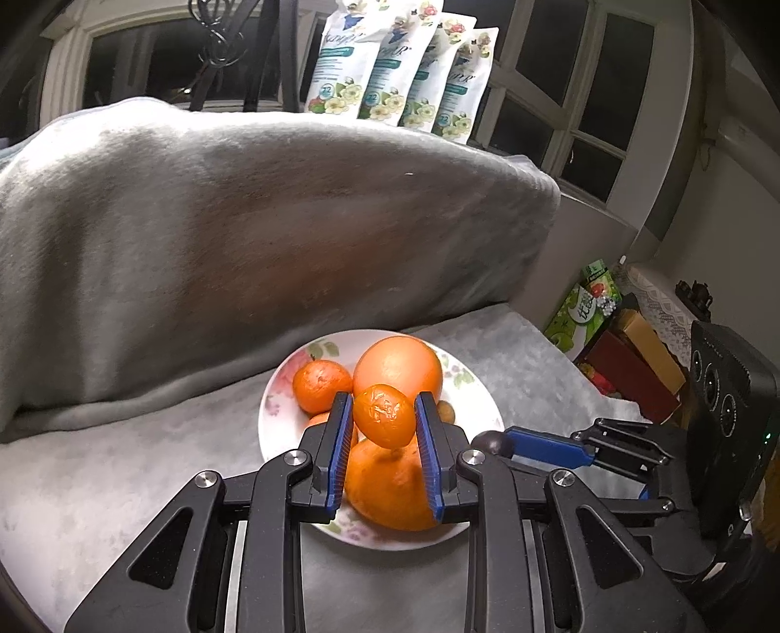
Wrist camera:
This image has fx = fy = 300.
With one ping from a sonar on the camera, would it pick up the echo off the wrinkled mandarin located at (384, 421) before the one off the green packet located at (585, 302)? yes
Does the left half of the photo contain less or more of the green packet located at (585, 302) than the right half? less
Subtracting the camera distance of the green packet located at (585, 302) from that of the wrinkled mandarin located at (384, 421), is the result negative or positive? negative
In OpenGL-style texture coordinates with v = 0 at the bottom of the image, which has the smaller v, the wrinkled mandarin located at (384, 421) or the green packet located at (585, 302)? the wrinkled mandarin
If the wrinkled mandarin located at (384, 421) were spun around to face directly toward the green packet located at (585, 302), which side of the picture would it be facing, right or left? right
